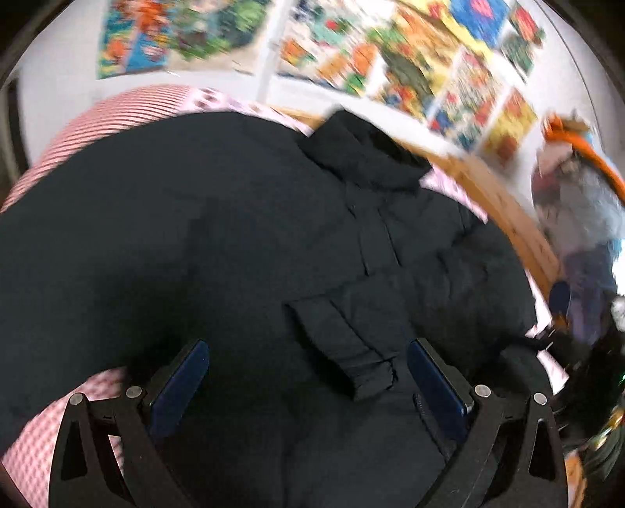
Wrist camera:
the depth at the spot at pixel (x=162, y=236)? 16.1 centimeters.
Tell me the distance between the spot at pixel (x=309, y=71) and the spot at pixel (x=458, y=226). 54.6 centimeters.
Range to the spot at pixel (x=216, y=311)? 16.5 centimeters.
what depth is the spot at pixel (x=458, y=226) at 38.7 centimeters.
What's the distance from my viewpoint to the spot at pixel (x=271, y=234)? 23.0 centimeters.
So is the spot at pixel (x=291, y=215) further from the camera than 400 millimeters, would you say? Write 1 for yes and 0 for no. 0
